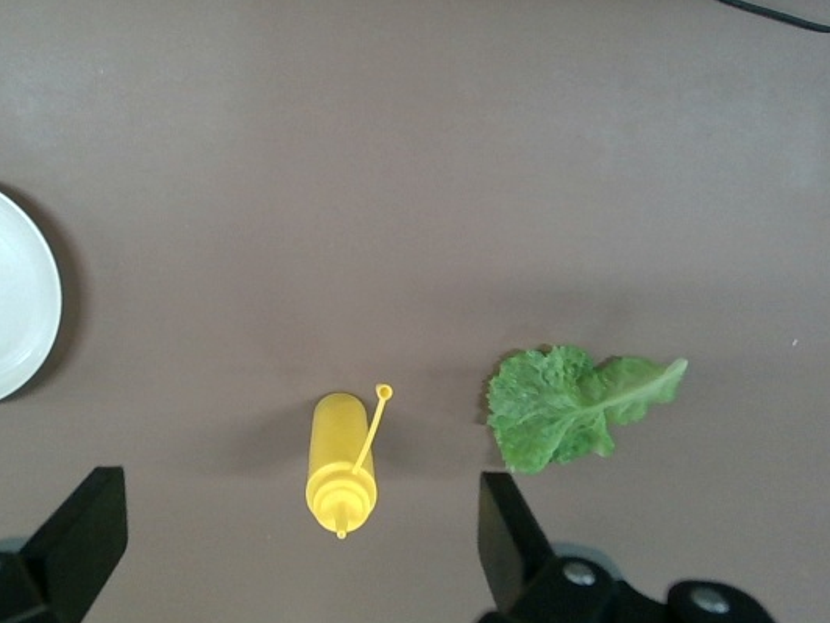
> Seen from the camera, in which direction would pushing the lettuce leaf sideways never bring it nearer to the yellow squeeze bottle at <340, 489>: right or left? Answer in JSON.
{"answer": "right"}
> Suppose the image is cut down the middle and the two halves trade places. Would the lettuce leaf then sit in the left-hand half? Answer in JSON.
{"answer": "yes"}
